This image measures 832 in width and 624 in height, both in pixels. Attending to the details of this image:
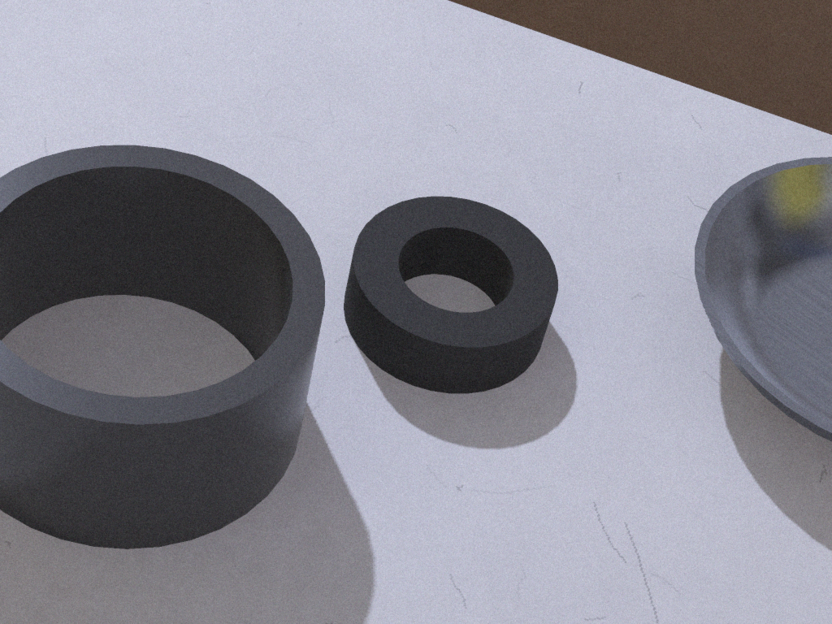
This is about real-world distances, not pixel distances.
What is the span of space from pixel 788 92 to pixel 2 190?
60.0cm

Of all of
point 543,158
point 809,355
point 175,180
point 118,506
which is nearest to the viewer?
point 118,506

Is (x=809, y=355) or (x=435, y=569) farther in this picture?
(x=809, y=355)

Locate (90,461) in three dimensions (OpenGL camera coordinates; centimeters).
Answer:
(-7.5, -3.4, -43.4)

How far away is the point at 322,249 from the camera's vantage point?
539 mm

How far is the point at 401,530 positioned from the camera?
1.563 feet

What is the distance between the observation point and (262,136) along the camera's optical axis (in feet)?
1.860

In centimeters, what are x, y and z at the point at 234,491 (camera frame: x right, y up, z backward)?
(-4.4, -4.4, -46.0)

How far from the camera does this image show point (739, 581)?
48.3 cm

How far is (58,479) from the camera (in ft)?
1.448

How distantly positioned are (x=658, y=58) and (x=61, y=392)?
0.624m

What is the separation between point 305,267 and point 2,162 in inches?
4.82

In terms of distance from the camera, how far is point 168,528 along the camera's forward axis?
1.498 feet

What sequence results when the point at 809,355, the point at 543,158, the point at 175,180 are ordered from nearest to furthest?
1. the point at 175,180
2. the point at 809,355
3. the point at 543,158

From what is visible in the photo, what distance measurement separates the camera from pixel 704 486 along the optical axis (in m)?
0.503

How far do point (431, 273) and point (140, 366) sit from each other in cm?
9.0

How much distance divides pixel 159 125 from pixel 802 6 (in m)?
0.478

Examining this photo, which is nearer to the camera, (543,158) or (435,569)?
(435,569)

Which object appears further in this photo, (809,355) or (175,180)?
(809,355)

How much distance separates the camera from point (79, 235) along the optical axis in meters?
0.493

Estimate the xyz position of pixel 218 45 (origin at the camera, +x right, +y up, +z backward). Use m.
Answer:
(-0.062, 0.083, -0.592)

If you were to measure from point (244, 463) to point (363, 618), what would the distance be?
0.155 feet

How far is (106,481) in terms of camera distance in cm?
43.9
